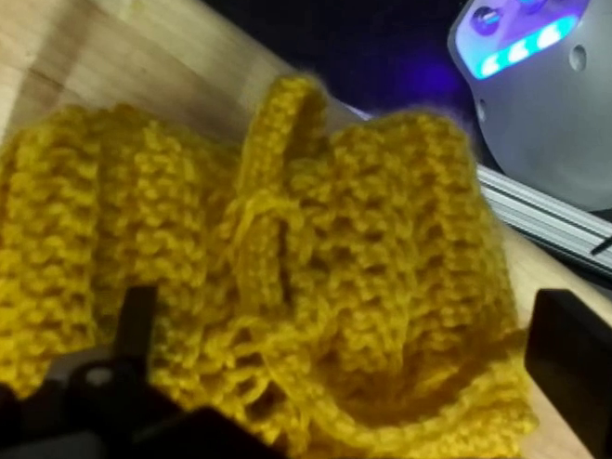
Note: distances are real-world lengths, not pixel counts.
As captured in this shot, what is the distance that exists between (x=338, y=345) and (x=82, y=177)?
0.07 meters

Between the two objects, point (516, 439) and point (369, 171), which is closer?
point (369, 171)

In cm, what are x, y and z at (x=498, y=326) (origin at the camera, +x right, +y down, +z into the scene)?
(4.9, 2.5, 18.3)

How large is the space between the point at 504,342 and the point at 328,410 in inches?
1.95

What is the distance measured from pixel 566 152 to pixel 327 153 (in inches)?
9.83

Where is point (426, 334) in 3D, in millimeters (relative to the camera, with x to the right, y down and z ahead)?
(30, 27, 176)

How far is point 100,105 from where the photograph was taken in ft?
0.66

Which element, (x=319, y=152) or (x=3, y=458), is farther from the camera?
(x=319, y=152)

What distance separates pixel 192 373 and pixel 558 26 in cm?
28.0

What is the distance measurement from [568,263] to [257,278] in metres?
0.33

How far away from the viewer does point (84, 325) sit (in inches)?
5.78

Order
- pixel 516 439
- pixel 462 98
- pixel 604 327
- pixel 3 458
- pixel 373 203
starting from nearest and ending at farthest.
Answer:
pixel 3 458
pixel 604 327
pixel 373 203
pixel 516 439
pixel 462 98

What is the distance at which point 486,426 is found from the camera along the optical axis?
181mm

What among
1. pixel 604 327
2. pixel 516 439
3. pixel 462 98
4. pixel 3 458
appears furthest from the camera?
pixel 462 98

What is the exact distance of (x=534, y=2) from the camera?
1.245ft

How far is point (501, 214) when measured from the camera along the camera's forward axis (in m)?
0.40

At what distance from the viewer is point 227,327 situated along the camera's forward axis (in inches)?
6.39

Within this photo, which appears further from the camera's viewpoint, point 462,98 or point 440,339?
point 462,98

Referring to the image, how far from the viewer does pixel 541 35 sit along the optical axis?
14.27 inches

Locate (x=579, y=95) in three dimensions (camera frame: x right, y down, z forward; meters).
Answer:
(0.132, -0.065, 0.352)

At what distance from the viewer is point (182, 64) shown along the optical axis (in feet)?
0.68

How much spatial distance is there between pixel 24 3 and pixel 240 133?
0.07 m

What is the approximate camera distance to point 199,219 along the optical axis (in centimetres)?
16.3
